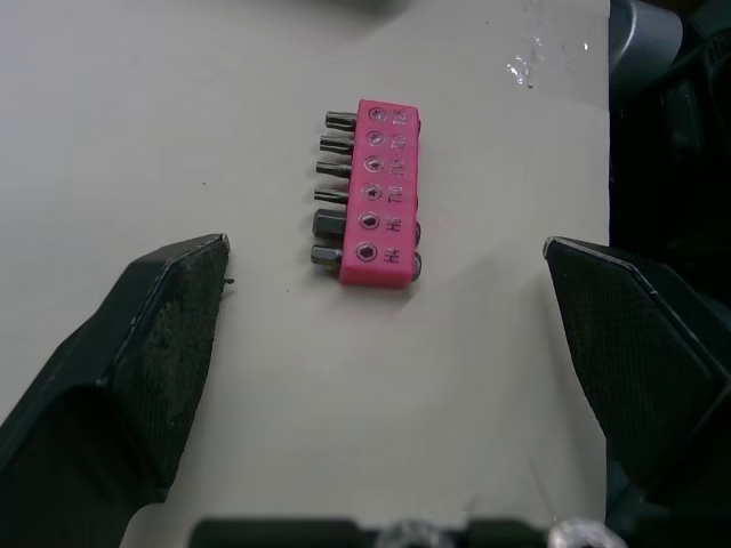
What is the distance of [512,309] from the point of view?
104 mm

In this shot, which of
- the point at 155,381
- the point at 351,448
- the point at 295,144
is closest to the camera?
the point at 155,381

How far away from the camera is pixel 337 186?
11.1cm

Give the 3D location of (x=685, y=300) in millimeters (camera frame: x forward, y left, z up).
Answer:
(64, -47, -4)

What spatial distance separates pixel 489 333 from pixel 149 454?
0.071 metres

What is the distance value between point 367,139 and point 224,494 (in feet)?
0.271

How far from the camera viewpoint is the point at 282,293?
0.100m

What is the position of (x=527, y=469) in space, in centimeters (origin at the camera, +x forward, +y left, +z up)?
(8.9, -3.2, -3.9)

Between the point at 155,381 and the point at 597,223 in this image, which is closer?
the point at 155,381

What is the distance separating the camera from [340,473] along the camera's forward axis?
3.35 inches

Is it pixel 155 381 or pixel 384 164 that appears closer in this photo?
pixel 155 381

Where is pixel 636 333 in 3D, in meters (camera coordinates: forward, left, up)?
(0.067, -0.041, -0.009)

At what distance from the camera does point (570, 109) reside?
139 millimetres

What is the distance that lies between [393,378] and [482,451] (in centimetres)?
2.3

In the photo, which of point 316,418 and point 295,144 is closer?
point 316,418

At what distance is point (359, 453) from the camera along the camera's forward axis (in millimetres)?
87

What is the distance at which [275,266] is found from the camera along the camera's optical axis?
10.2cm

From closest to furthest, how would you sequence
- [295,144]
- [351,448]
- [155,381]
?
[155,381]
[351,448]
[295,144]

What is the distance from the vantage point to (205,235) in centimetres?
9.7

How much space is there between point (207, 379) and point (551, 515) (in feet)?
0.238

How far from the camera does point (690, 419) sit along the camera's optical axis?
2.28 inches

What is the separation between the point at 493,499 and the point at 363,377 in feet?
0.113

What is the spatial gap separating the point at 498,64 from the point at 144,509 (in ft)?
0.499
